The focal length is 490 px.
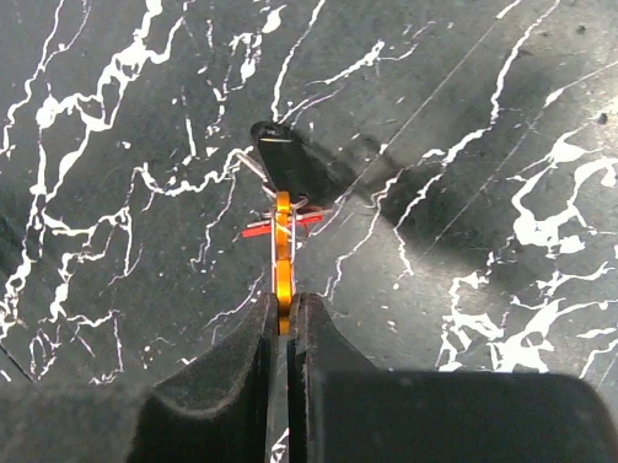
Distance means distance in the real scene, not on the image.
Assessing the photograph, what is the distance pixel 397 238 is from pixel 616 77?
0.310ft

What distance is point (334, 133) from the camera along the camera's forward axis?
0.202 metres

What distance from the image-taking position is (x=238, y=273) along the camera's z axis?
24.2 cm

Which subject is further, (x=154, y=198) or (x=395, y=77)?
(x=154, y=198)

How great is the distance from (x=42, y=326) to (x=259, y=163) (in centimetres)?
21.1

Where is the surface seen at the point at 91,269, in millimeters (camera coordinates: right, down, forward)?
(-129, 23, 287)

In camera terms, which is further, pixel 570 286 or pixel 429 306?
pixel 429 306

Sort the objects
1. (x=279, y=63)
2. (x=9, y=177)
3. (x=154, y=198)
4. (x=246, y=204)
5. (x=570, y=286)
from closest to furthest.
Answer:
(x=570, y=286) < (x=279, y=63) < (x=246, y=204) < (x=154, y=198) < (x=9, y=177)

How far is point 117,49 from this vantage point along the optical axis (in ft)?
0.779

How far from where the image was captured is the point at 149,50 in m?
0.230

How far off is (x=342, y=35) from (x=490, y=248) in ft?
0.334

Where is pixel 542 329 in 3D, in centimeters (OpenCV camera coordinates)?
(9.2, 3.9, 18.7)

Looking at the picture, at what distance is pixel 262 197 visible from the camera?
225 mm

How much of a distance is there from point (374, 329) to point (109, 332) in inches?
6.74

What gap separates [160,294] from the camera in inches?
10.58

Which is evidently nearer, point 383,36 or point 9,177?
point 383,36

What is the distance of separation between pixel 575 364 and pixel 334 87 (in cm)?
14.5

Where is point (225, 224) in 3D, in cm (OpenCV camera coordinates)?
(-4.1, -0.4, 23.8)

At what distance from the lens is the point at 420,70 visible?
18.2 centimetres

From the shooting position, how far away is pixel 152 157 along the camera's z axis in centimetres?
24.6

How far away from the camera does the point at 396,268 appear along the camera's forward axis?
8.12 inches

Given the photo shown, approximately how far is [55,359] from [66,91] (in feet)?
0.593

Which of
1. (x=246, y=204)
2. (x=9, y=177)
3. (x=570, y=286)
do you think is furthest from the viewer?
(x=9, y=177)
